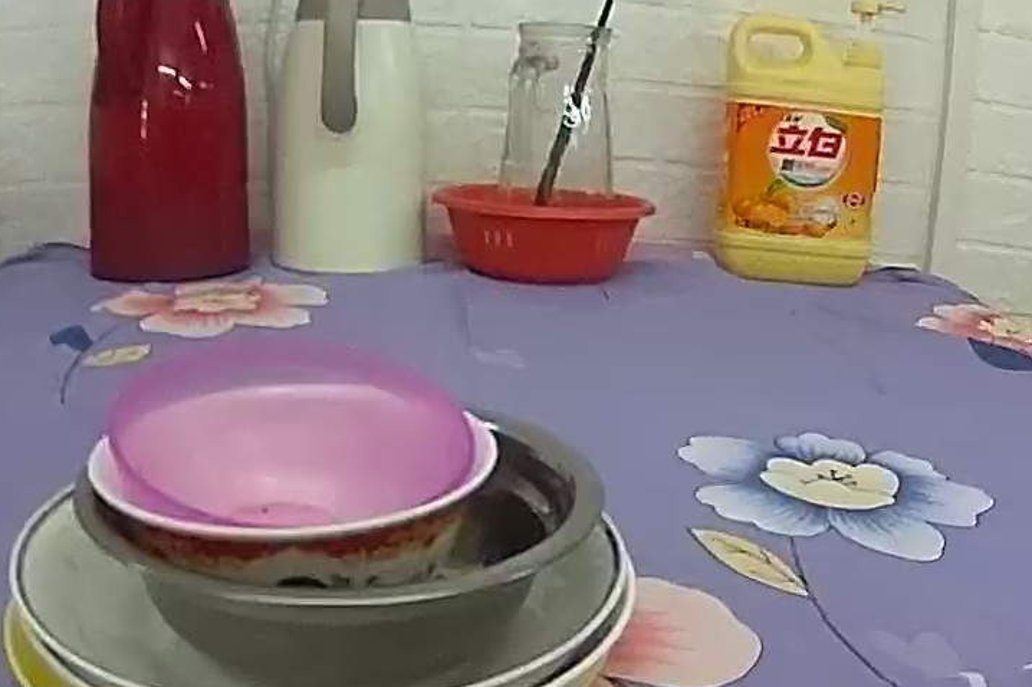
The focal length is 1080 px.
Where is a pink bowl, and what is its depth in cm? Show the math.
Position in the image: (242, 436)
Endpoints: (108, 435), (490, 444)
Size in pixels = sqrt((490 - 108)**2 + (444 - 435)**2) = 382 px
True size ~ 10.7 cm
Depth = focal length * true size / size in pixels = 1080 * 10.7 / 382 = 30.3 cm
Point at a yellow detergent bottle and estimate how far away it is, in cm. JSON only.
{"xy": [801, 92], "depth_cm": 86.9}
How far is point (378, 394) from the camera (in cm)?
32.5
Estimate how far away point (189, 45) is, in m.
0.789
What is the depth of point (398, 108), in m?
0.823
